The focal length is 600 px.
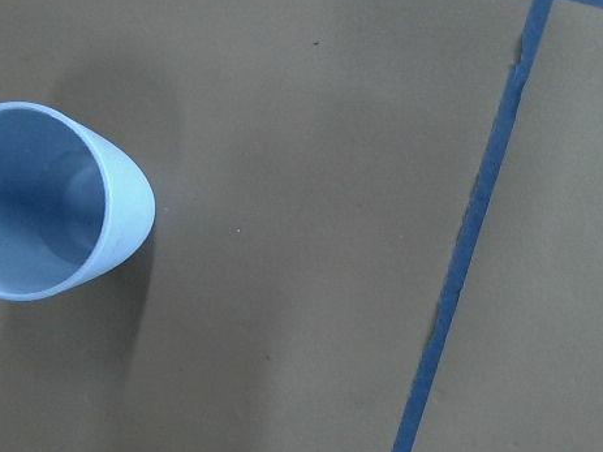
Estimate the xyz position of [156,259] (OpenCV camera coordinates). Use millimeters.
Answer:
(-82, 19, 339)

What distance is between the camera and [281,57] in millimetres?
335

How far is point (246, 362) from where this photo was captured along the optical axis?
1.105 ft

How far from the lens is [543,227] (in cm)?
33.0

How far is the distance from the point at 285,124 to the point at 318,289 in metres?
0.093

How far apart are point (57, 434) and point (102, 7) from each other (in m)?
0.247

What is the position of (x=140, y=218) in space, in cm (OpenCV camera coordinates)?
(-7.8, -0.4, 29.0)

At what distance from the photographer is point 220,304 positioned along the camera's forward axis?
1.106 ft

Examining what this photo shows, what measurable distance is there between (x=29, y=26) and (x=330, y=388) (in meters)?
0.266

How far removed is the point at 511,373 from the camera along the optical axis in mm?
331

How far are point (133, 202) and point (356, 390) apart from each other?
160mm

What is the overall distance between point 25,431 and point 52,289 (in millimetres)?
156

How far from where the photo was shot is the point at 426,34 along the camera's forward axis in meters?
0.332

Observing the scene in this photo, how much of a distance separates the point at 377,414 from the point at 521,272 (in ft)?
0.363

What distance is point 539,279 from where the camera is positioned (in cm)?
33.0

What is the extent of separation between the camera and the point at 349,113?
33.4cm

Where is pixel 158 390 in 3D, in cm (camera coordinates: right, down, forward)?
(-8.2, 9.4, 33.9)

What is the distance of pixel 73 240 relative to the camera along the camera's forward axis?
1.082 ft
